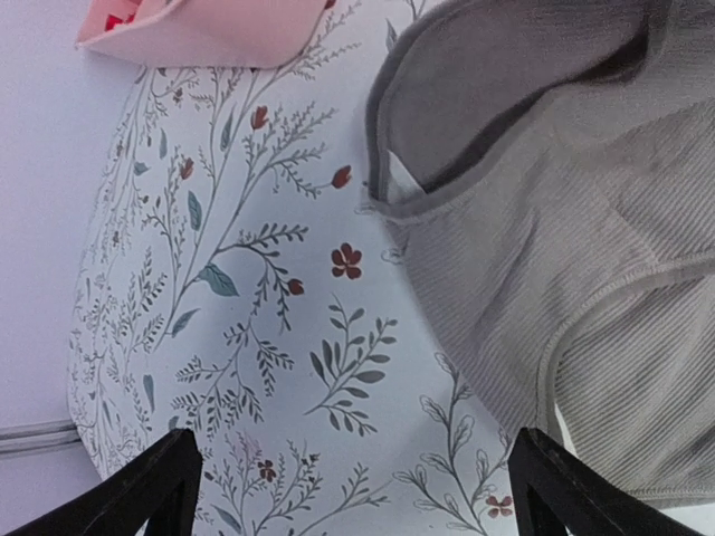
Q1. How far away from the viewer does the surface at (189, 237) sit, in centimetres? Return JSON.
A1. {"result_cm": 23.5}

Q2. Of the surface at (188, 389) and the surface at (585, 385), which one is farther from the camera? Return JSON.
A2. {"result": "surface at (188, 389)"}

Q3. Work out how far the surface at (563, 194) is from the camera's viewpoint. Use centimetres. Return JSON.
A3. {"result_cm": 11.8}

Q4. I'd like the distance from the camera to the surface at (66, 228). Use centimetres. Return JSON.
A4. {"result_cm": 33.2}

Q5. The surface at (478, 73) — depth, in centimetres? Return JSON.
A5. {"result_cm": 13.9}

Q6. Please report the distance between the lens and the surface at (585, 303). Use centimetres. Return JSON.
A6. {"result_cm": 11.1}

